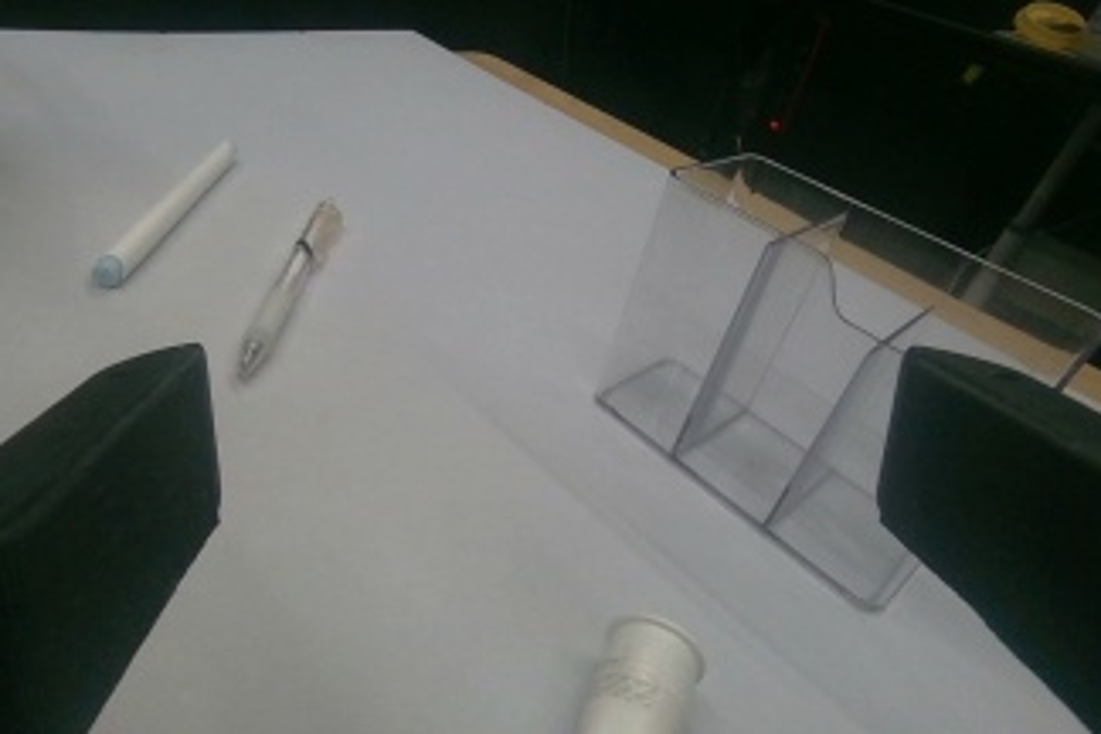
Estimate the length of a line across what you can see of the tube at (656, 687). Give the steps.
Real span: about 2.2 cm
Edge pixels: (598, 668), (688, 698)
Span in pixels = sqrt((688 - 598)^2 + (698 - 668)^2) = 95 px
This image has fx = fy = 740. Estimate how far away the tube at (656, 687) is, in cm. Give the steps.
Depth = focal length * real span / span in pixels = 740 * 2.2 / 95 = 17.1 cm
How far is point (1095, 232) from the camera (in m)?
1.535
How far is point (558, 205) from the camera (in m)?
0.463
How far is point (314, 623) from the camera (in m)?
0.201
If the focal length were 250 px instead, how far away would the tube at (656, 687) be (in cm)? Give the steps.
Depth = focal length * real span / span in pixels = 250 * 2.2 / 95 = 5.8 cm
